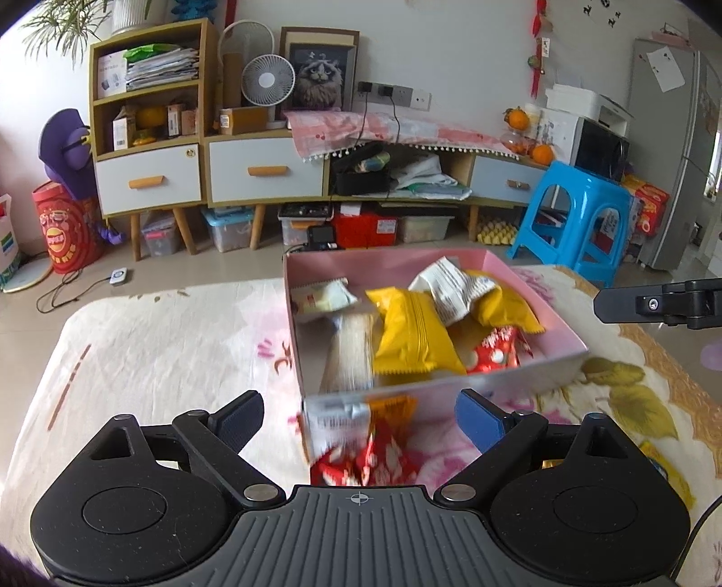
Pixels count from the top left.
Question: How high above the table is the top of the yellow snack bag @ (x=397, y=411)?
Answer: Roughly 0.045 m

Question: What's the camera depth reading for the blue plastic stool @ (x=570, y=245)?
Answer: Roughly 0.973 m

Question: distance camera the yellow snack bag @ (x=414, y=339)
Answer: Roughly 0.252 m

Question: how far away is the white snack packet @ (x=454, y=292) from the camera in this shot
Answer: Roughly 0.314 m

